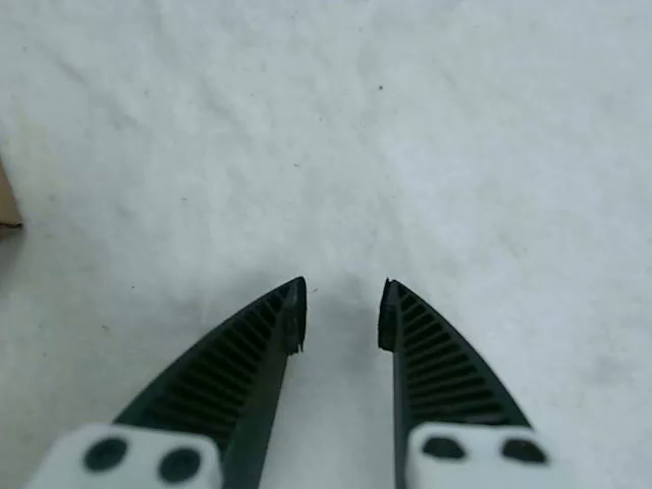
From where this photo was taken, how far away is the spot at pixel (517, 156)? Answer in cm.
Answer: 14.4
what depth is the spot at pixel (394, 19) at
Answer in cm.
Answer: 14.9
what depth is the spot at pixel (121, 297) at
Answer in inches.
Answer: 5.8
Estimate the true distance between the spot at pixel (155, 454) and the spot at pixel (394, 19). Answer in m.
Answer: 0.139
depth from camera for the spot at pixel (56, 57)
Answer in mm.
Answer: 155
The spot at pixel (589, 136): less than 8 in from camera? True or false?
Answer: True.
